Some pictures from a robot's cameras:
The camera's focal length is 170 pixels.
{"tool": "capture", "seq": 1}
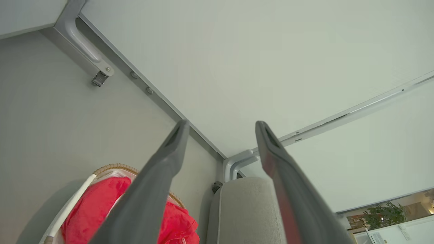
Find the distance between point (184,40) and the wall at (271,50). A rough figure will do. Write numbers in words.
Fourteen inches

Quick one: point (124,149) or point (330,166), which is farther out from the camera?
Point (330,166)

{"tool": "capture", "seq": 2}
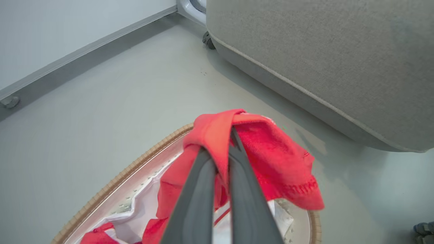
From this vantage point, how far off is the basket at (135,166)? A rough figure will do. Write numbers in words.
Ten inches

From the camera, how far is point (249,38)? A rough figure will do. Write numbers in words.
Fifteen inches

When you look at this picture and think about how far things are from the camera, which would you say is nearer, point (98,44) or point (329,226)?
Point (329,226)

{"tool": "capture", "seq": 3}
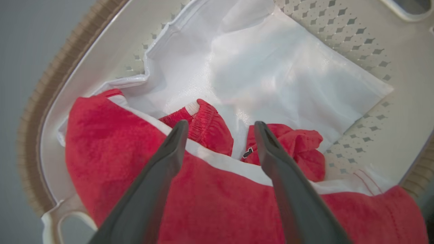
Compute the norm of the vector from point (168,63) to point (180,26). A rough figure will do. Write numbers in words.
Two inches

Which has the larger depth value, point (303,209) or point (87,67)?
Point (87,67)

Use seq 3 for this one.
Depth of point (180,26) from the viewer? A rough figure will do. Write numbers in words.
Eight inches

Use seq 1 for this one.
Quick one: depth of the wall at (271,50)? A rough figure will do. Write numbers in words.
Twenty-six inches

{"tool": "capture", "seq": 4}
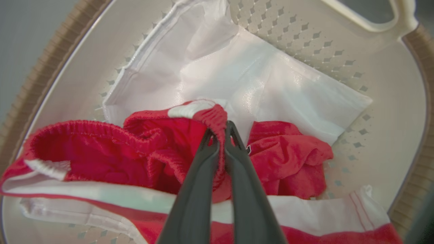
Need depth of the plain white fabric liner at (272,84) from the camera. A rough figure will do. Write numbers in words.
Eight inches

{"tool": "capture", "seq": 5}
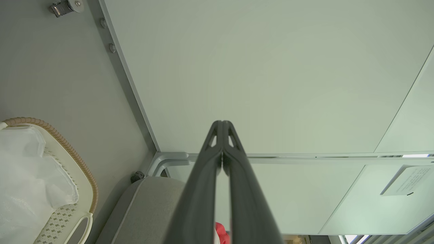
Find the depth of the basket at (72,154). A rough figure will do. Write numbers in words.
Sixteen inches

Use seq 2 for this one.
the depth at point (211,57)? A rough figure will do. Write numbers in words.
Twenty-four inches

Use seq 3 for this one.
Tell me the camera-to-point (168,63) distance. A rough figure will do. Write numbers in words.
Nine inches

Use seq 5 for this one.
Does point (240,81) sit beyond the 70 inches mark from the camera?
No

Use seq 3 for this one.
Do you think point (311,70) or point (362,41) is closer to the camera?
Point (362,41)

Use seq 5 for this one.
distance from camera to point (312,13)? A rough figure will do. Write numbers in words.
Twenty-two inches

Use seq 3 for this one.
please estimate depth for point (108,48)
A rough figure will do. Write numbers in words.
Six inches

